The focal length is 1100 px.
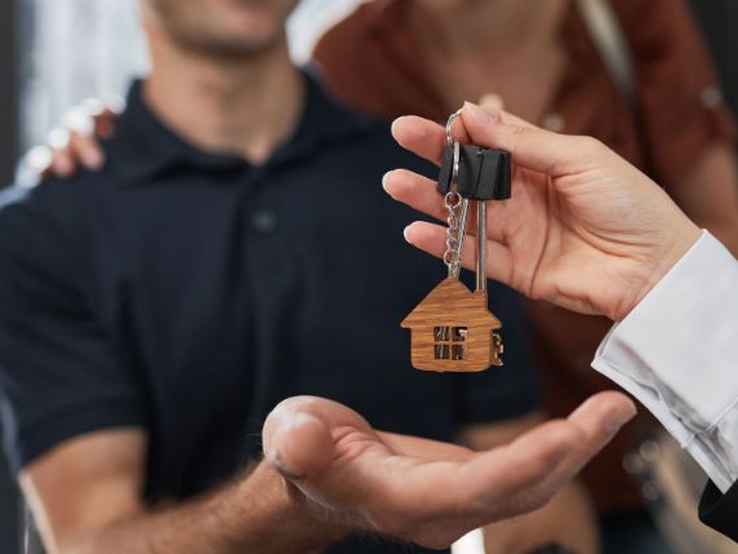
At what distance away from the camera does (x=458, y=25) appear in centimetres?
86

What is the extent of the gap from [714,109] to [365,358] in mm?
410

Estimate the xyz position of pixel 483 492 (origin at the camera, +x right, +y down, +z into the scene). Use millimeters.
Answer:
(42, 80, 405)

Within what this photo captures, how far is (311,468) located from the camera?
44 cm

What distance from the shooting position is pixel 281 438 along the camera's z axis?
444 mm

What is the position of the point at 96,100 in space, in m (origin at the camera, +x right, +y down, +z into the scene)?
(-0.26, -0.17, 1.07)

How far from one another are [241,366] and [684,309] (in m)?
0.37

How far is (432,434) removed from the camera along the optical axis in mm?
781

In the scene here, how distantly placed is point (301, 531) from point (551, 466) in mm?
179

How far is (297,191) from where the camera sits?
0.84 meters

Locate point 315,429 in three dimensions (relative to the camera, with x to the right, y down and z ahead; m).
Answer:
(-0.02, 0.06, 0.44)

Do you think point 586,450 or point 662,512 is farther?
point 662,512

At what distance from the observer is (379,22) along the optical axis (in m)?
0.90

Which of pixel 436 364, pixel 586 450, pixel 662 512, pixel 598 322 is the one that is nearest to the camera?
pixel 586 450

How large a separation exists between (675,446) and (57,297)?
0.46 metres

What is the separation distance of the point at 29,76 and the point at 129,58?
282mm

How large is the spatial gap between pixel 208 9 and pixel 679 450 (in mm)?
451

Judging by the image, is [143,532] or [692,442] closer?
[692,442]

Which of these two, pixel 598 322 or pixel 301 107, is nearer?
pixel 598 322

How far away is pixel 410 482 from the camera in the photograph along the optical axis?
0.43m

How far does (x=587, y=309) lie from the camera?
56 cm

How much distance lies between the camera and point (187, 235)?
831 millimetres

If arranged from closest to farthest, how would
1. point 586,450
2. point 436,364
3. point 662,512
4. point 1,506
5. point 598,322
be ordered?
point 586,450
point 436,364
point 598,322
point 662,512
point 1,506
